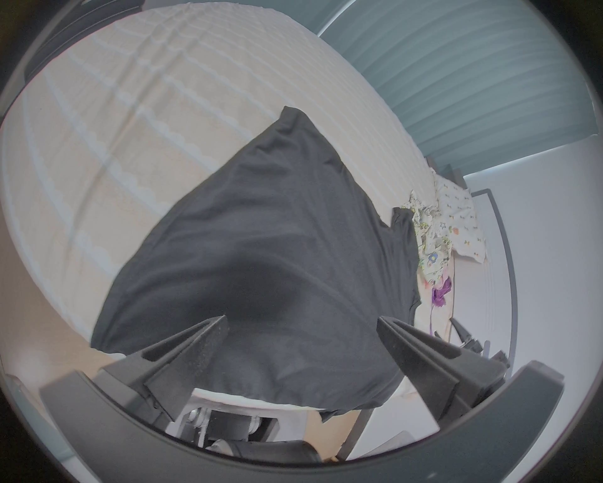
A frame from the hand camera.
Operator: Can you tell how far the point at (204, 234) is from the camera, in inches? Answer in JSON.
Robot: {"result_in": 5.9}
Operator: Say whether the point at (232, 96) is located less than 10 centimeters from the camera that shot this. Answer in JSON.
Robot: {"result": false}
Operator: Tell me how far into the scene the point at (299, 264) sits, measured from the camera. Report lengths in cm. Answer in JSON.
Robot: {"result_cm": 21.0}
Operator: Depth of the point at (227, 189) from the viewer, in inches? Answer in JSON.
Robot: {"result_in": 6.7}
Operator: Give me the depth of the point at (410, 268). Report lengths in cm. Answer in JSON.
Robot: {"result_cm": 41.0}
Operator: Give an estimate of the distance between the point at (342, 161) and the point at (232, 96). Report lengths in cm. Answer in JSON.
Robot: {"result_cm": 24.3}
